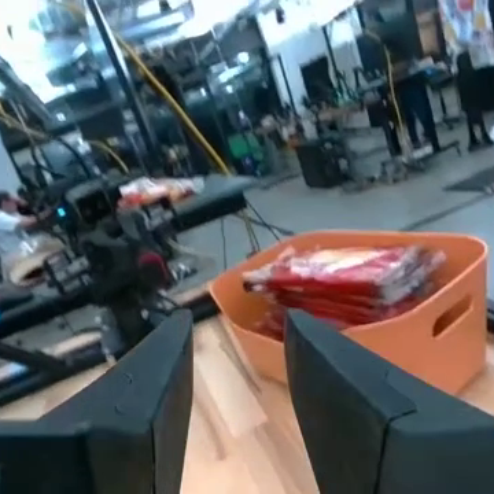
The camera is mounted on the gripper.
left/right distance from the fingertips to the orange basket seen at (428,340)
17.1 cm to the right, roughly.
Does the TCP fall short of the orange basket after 40 cm along its heading?
no
